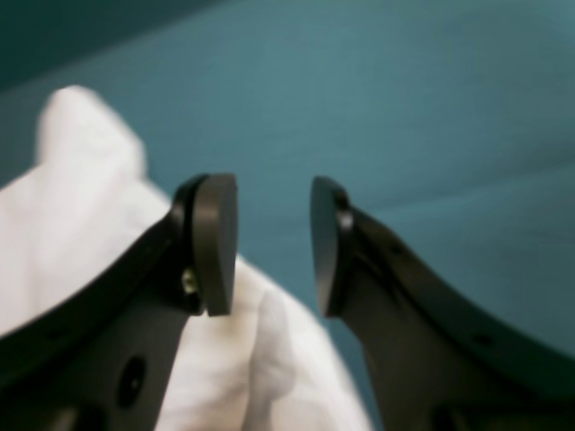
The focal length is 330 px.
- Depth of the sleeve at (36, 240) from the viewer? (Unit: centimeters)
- 20.1 centimeters.
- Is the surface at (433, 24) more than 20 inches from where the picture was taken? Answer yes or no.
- No.
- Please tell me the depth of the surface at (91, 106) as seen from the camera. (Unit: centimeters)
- 20.9 centimeters.
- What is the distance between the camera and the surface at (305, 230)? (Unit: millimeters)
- 185 millimeters.
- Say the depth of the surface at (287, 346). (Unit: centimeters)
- 17.2 centimeters.
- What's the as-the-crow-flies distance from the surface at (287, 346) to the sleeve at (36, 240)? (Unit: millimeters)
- 171 millimeters.
